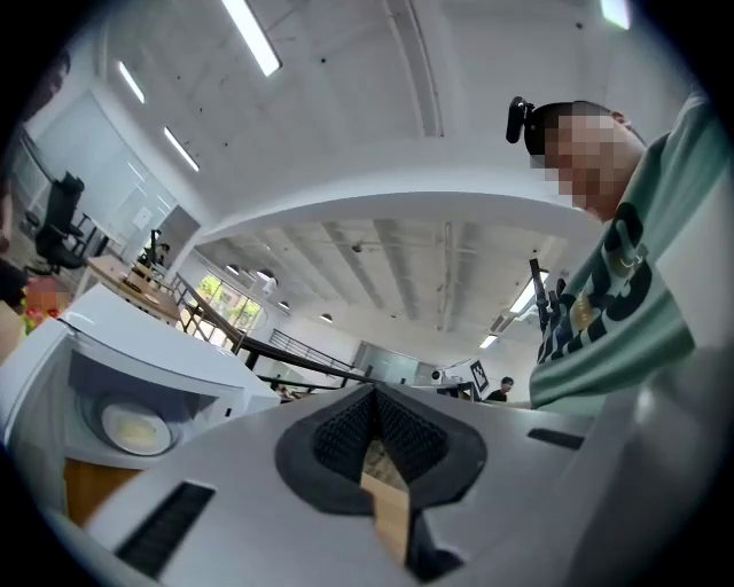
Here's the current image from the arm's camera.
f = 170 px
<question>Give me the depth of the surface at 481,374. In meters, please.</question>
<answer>0.265 meters.</answer>
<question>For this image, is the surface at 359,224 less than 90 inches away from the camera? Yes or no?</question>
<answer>No.</answer>
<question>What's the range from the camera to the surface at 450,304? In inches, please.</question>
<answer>167.4 inches.</answer>
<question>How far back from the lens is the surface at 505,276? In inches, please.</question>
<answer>107.7 inches.</answer>
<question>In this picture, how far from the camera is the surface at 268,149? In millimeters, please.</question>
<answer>2284 millimeters.</answer>
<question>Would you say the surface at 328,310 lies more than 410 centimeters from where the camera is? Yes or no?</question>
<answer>Yes.</answer>
